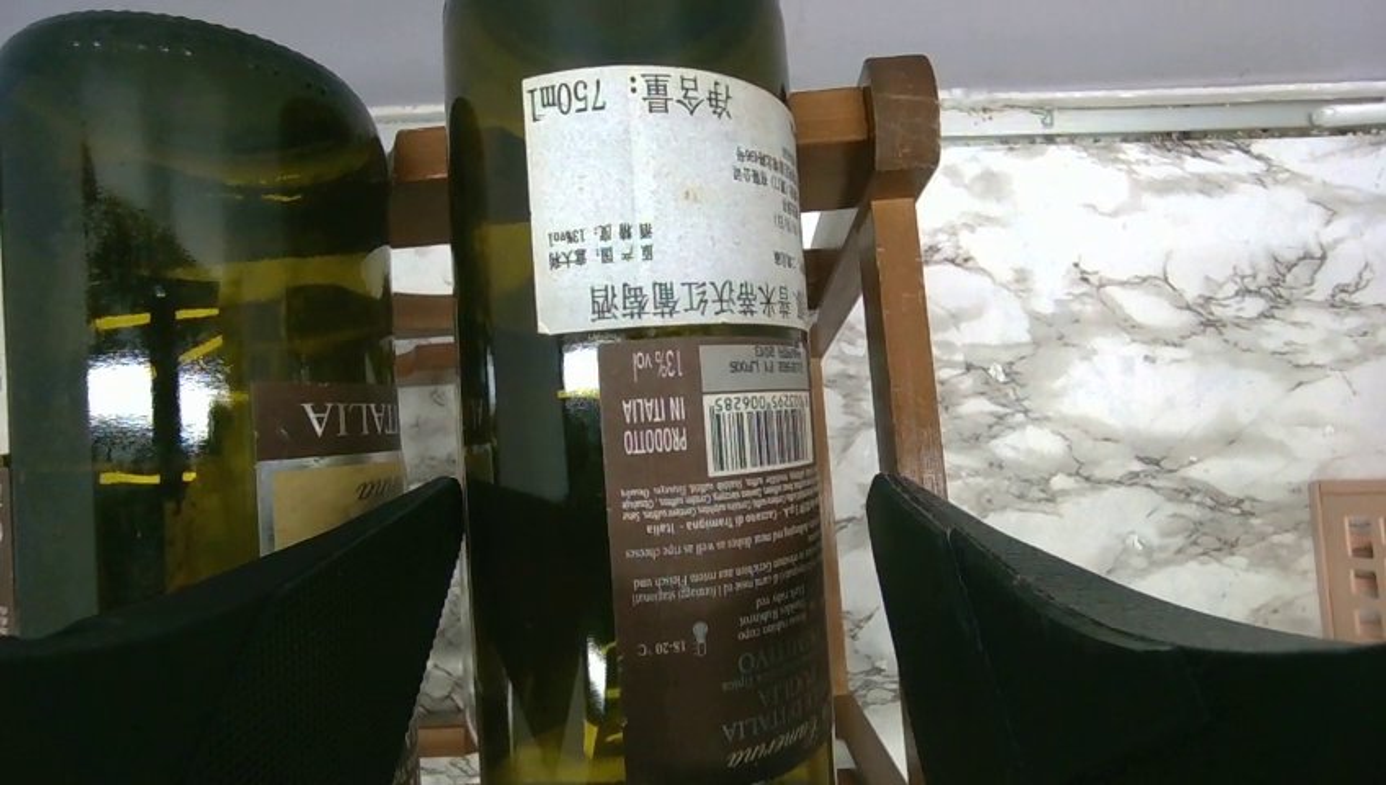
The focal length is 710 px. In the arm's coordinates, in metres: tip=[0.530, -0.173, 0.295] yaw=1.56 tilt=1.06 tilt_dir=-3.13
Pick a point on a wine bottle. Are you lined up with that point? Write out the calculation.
Wine bottle: at (648, 535)
Spot straight below the gripper: (665, 490)
Offset right in the image ≈ -0.001 m
Offset up in the image ≈ -0.009 m
Image right, in the arm's axes = (cos(yaw), sin(yaw)) = (cos(1.56), sin(1.56)) = (0.011, 1.000)
Image up, in the arm's axes = (-sin(yaw), cos(yaw)) = (-1.000, 0.011)
Move = offset right × image right + offset up × image up = -0.001 × (0.011, 1.000) + (-0.009) × (-1.000, 0.011) = (0.009, -0.001) m
New position = tip + move = (0.530, -0.173) + (0.009, -0.001) = (0.539, -0.174) m
Length of the move = √(0.009² + (-0.001)²) = 0.009 m
Lined up (within 0.02 m)? 0.009 < 0.02, so yes
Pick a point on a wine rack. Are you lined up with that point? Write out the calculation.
Wine rack: at (868, 123)
Spot straight below the gripper: (665, 490)
Offset right in the image ≈ 0.047 m
Offset up in the image ≈ 0.087 m
Image right, in the arm's axes = (cos(yaw), sin(yaw)) = (cos(1.56), sin(1.56)) = (0.011, 1.000)
Image up, in the arm's axes = (-sin(yaw), cos(yaw)) = (-1.000, 0.011)
Move = offset right × image right + offset up × image up = 0.047 × (0.011, 1.000) + 0.087 × (-1.000, 0.011) = (-0.086, 0.048) m
New position = tip + move = (0.530, -0.173) + (-0.086, 0.048) = (0.444, -0.125) m
Length of the move = √((-0.086)² + 0.048²) = 0.098 m
Lined up (within 0.02 m)? 0.098 ≥ 0.02, so no
